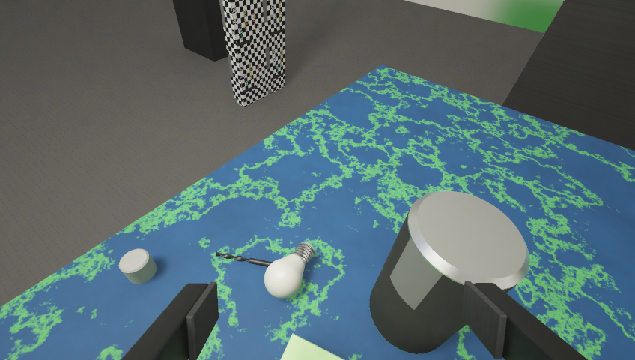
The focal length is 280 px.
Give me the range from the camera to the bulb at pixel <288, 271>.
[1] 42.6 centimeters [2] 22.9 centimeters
[2] 22.9 centimeters
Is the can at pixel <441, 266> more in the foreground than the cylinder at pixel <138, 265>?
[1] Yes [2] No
[1] Yes
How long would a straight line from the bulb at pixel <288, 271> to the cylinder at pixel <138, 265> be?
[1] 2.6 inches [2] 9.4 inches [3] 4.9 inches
[3] 4.9 inches
